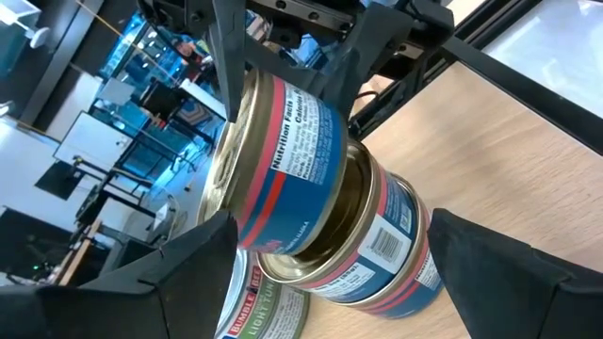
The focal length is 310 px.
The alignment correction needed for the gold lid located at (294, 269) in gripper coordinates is 0.6 inches left and 1.5 inches down.
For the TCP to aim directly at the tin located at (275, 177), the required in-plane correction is 0.8 inches left and 0.5 inches up.
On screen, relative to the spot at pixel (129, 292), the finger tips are higher.
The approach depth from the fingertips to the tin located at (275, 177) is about 0.5 inches.
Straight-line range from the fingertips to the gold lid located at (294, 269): 1.9 inches.
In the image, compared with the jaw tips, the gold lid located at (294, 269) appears lower.
